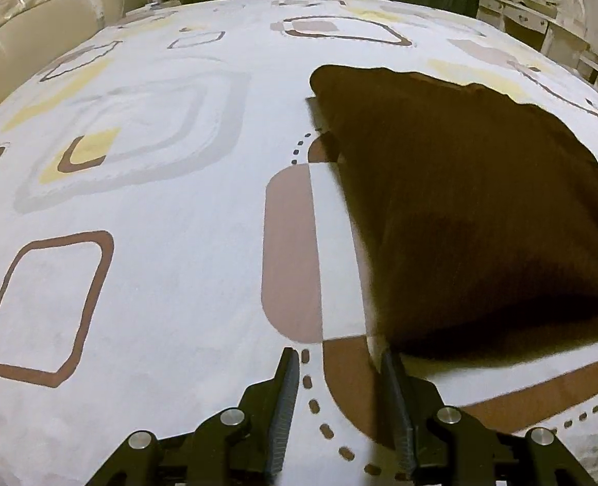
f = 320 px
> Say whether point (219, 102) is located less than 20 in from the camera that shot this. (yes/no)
Yes
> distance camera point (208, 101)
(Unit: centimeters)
27.7 cm
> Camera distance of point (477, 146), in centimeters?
14.6 cm
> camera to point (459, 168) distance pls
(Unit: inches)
5.2 in
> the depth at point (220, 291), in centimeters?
14.1 cm
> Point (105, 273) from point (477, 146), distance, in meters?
0.211 m
